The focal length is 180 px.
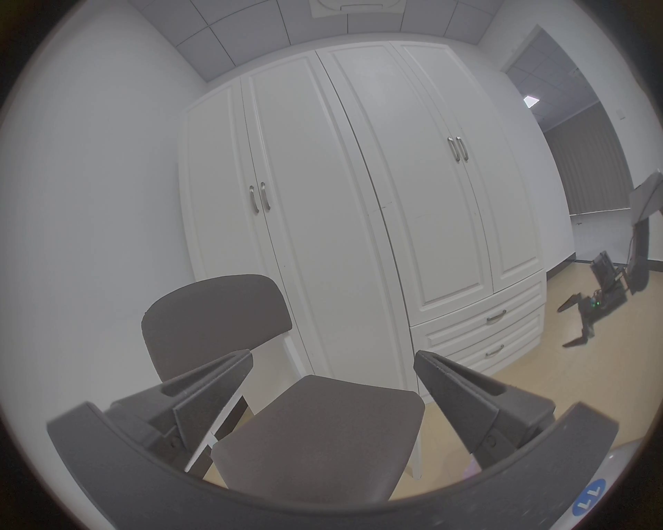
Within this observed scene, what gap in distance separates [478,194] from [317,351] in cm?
88.0

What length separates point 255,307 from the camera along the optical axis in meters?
0.459

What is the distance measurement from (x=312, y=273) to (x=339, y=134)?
0.525m

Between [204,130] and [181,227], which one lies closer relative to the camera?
[204,130]

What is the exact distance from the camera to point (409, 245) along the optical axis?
1.930 feet

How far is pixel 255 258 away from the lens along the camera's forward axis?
2.061 feet

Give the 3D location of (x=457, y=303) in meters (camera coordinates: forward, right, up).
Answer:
(0.591, 0.480, -0.142)

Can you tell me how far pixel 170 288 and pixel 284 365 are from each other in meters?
0.640

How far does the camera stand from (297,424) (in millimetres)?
313

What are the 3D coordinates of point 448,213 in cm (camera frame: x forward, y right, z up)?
(56.9, 42.6, 19.2)

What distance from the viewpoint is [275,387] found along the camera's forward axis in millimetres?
664

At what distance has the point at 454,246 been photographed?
57.7 centimetres

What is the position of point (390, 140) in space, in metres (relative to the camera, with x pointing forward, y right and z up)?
(0.559, 0.219, 0.464)

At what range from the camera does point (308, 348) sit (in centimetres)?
64.3

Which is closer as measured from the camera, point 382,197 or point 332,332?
point 382,197

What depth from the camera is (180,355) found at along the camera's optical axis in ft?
0.922

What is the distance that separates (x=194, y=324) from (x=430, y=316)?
0.728m

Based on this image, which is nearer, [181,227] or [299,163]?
[299,163]

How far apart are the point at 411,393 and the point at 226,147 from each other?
3.416 feet

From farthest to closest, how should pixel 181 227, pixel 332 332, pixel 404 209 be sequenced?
pixel 181 227
pixel 332 332
pixel 404 209

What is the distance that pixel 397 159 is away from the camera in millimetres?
565

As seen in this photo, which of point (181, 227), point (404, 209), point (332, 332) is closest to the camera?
point (404, 209)

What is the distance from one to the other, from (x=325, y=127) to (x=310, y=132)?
5.9 cm
